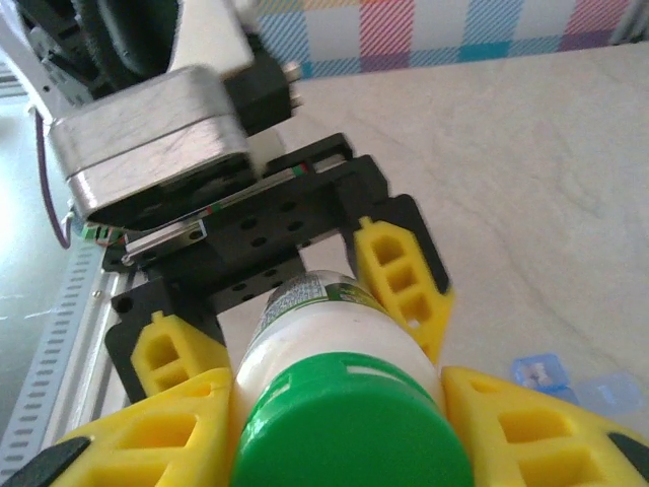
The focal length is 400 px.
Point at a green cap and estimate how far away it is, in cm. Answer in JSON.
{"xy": [343, 418], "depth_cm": 5.5}
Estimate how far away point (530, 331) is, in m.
0.382
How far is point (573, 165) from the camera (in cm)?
49.4
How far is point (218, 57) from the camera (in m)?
0.093
